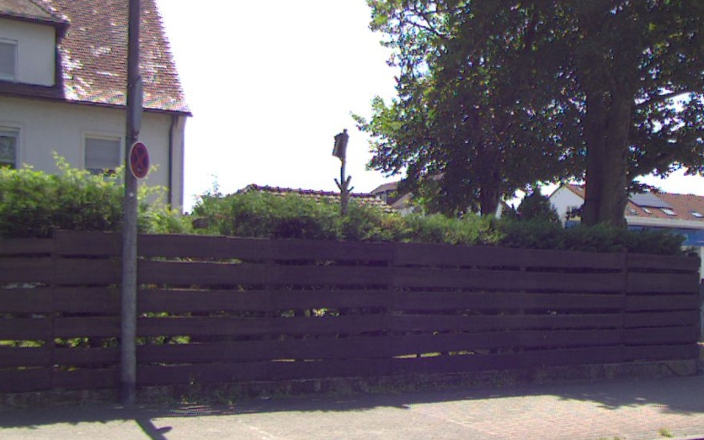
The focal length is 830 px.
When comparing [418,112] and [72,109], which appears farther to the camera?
[72,109]

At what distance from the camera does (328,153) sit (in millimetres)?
11172

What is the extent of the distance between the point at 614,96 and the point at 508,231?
13.6 ft

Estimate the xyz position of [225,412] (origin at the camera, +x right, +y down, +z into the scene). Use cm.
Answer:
(-130, 191, 853)

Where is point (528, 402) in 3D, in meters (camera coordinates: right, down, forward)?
(2.05, 2.03, 9.37)

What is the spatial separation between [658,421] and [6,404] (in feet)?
21.8

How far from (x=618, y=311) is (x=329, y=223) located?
4.96 meters

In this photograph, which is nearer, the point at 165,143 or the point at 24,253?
the point at 24,253

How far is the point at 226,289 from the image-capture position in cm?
969

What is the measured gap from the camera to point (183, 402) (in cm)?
913

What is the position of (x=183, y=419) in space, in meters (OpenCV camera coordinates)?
(-1.64, 1.88, 8.08)

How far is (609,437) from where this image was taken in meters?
7.35

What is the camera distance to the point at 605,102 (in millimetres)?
17457

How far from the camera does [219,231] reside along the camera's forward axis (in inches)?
398

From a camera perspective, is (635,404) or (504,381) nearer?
(635,404)

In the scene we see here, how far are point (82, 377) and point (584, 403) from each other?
5609 mm

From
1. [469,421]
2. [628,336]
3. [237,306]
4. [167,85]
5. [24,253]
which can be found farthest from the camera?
[167,85]

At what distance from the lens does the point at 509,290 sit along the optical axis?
13062 millimetres

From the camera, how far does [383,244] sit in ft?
35.2

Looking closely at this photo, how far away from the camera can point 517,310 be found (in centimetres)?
1178

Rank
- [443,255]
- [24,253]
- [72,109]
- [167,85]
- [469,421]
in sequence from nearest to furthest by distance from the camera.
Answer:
[469,421] → [24,253] → [443,255] → [72,109] → [167,85]

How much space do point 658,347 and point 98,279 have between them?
8536mm

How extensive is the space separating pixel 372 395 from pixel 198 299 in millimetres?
2309
